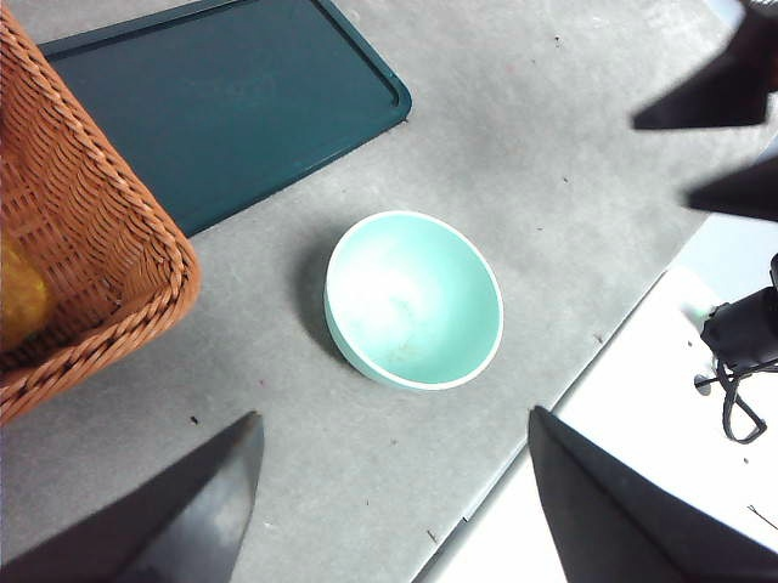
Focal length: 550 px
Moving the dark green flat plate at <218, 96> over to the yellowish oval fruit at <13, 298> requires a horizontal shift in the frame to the left.
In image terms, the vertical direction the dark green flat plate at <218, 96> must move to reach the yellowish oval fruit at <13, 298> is down.
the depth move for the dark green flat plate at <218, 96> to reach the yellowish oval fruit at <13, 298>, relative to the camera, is closer
